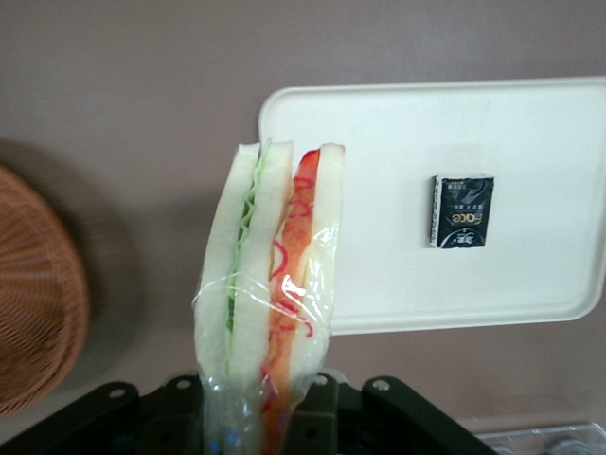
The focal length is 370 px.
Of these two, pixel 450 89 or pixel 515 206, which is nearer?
pixel 450 89

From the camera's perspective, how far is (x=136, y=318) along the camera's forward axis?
0.422 metres

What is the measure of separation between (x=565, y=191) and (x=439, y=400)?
0.290 metres

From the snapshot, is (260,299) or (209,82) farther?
(209,82)

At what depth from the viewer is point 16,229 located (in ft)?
1.231

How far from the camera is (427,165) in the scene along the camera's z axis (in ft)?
1.269

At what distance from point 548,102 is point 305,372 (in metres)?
0.402

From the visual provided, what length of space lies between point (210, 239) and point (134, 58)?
306 mm

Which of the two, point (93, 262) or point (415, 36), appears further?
point (93, 262)

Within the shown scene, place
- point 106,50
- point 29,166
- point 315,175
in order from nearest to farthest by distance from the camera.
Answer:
1. point 315,175
2. point 106,50
3. point 29,166

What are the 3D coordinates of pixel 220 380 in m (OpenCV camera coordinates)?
(-0.026, 0.046, 0.113)

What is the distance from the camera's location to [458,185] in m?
0.367

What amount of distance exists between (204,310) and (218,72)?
30.4 cm

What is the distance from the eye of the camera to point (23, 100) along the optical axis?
358 mm

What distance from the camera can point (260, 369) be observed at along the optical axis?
111 mm

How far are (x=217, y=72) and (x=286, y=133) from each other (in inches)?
3.48

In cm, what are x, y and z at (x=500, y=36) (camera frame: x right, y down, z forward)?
(19.1, -19.2, 35.8)

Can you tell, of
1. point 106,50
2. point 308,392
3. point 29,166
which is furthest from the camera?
point 29,166

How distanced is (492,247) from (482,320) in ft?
0.299

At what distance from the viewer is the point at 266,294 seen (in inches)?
4.63

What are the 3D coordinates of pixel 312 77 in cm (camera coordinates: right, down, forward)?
(0.7, -15.4, 36.2)

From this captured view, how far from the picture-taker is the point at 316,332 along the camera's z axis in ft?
0.391

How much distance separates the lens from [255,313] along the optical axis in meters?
0.115
